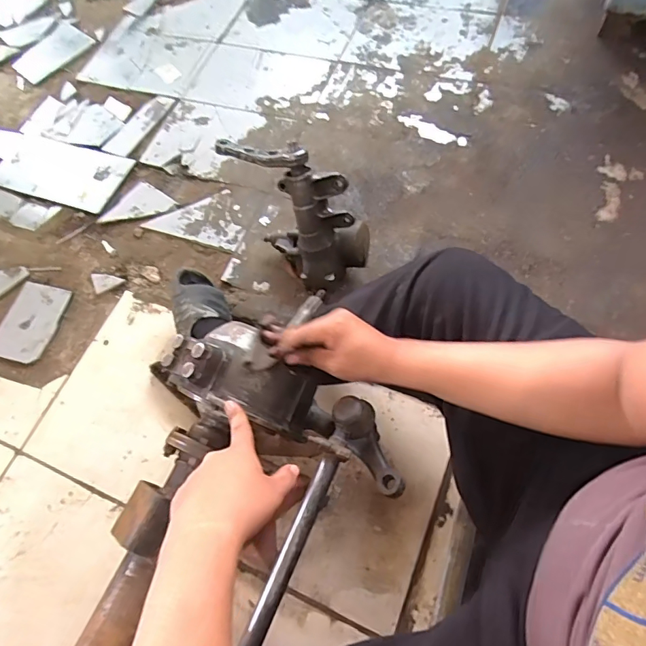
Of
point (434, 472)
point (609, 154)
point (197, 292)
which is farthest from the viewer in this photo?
point (609, 154)

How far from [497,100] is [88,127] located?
105.8cm

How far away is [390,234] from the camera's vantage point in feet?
3.312

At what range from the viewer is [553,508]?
45.5 cm

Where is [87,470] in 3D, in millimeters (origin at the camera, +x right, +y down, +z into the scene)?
(-452, 282, 868)

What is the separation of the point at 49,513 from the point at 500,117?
1.284 m

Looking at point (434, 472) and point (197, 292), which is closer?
point (434, 472)

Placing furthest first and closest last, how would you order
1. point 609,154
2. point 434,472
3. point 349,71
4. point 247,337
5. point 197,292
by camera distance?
point 349,71, point 609,154, point 197,292, point 434,472, point 247,337

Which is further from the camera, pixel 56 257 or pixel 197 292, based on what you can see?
pixel 56 257

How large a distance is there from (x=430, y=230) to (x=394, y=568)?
67.9cm

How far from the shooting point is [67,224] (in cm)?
110.1

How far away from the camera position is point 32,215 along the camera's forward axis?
3.666ft

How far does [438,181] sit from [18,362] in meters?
1.009

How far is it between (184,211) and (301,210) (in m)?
0.392

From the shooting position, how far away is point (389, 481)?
0.518m

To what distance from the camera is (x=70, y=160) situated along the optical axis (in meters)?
1.172

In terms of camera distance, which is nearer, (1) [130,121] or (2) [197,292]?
(2) [197,292]

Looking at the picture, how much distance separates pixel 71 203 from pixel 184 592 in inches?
42.69

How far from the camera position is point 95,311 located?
1.005m

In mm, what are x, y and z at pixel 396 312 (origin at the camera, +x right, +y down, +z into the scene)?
(108, -15, 664)

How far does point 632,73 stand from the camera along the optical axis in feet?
3.442

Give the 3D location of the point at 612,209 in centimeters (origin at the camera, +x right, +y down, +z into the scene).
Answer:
(60.5, -23.7, 94.6)

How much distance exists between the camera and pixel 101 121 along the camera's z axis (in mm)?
1215
